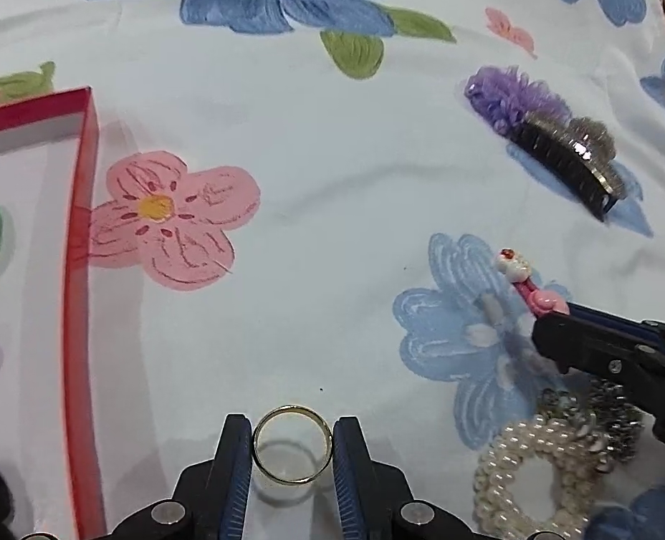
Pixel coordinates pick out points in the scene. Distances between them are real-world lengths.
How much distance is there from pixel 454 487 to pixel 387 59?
0.28 meters

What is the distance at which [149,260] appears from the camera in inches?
6.59

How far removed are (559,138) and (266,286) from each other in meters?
0.24

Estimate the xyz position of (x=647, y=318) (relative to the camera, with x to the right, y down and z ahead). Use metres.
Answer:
(0.207, 0.025, 0.234)

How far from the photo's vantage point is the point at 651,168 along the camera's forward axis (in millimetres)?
388

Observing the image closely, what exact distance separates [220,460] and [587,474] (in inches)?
6.03

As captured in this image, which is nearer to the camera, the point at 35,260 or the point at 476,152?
the point at 35,260

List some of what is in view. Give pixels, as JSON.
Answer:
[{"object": "pearl bracelet", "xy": [527, 483]}, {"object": "gold ring", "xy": [293, 446]}, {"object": "red tray", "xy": [79, 248]}]

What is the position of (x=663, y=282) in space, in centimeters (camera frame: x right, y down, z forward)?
(24.8, 0.1, 26.2)

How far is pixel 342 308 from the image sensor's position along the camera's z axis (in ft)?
0.58

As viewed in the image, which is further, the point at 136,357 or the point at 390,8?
the point at 390,8

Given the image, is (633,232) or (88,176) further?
(633,232)

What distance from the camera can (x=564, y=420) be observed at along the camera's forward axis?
6.50 inches

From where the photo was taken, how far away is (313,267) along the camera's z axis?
0.603ft

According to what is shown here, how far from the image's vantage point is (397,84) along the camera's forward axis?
0.29 meters

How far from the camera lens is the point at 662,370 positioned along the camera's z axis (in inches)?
4.42

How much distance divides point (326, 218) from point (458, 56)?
0.846ft

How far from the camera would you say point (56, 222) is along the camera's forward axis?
166mm
